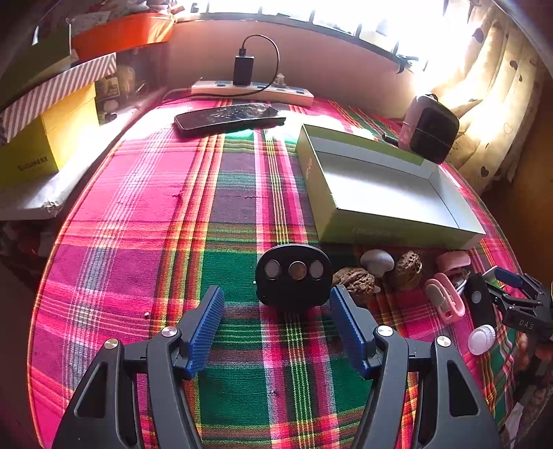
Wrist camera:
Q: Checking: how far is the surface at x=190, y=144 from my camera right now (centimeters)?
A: 22.2 centimeters
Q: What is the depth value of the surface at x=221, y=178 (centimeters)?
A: 19.1 centimeters
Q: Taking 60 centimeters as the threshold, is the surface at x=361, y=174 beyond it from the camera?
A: no
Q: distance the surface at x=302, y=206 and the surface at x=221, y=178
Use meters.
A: 0.080 meters
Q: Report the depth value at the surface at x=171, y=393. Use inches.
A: 1.7 inches
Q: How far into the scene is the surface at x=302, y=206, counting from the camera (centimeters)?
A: 18.6 centimeters
